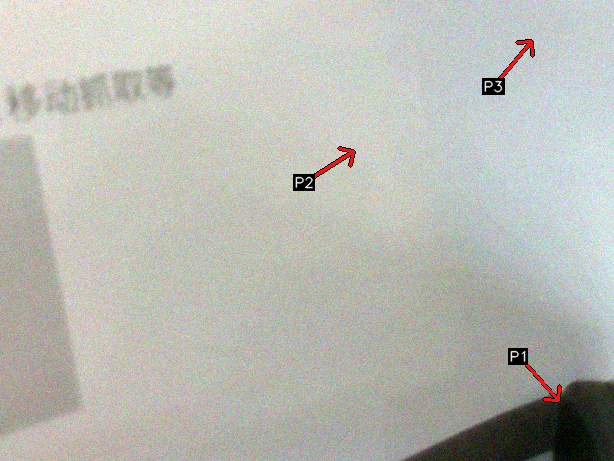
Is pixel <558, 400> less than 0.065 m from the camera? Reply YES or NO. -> NO.
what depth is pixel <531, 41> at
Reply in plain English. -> The z-distance from the camera to pixel <531, 41> is 0.111 m.
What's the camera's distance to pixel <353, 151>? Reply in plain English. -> Pixel <353, 151> appears at a camera distance of 0.099 m.
